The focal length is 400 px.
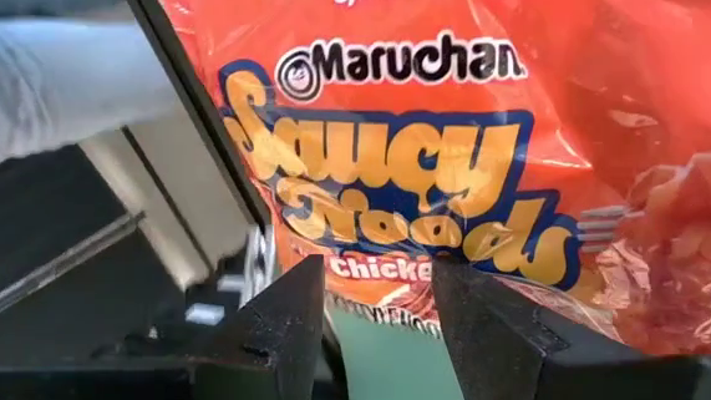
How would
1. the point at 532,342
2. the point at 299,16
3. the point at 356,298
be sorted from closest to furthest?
the point at 532,342 → the point at 299,16 → the point at 356,298

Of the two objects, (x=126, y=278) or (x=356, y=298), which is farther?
(x=126, y=278)

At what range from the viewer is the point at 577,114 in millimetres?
78

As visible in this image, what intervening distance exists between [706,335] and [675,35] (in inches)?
2.47

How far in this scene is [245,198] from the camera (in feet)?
0.620

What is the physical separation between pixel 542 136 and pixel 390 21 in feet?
0.123

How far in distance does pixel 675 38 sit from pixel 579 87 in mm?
15

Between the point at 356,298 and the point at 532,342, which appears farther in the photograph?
the point at 356,298

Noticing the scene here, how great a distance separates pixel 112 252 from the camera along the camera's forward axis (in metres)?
2.266

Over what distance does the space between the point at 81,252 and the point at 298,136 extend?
2564 mm

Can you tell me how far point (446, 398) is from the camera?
0.594 ft

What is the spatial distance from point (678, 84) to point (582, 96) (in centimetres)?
1.4

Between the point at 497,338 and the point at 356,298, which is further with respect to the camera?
the point at 356,298

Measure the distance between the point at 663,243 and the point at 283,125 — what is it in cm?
8.5

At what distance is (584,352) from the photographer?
60 mm

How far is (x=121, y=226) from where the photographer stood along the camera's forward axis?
2311mm

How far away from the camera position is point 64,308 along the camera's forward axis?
2.023 metres

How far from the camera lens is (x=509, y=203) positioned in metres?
0.087

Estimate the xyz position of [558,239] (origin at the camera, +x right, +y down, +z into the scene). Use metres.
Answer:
(0.044, 0.009, 0.089)

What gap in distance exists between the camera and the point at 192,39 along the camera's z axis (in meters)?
0.096

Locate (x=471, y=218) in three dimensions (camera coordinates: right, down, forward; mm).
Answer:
(26, 4, 92)

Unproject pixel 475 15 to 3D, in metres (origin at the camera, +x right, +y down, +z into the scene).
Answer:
(0.022, -0.034, 0.076)

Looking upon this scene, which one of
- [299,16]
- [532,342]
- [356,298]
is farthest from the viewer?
[356,298]
